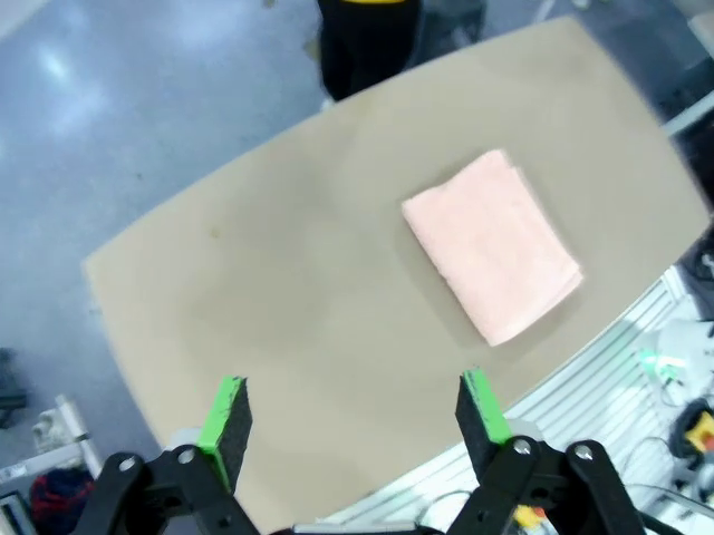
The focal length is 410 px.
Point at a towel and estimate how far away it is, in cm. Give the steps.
Pixel: (492, 242)
Endpoints: (451, 178), (539, 318)
Apparent size = sqrt((539 - 451)^2 + (318 - 178)^2) = 165 px
Actual size ≈ 25.2 cm
Distance = focal length * actual size / apparent size = 410 * 25.2 / 165 = 62.6 cm
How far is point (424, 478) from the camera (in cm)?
72.6
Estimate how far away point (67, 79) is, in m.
1.685
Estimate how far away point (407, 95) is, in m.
0.695
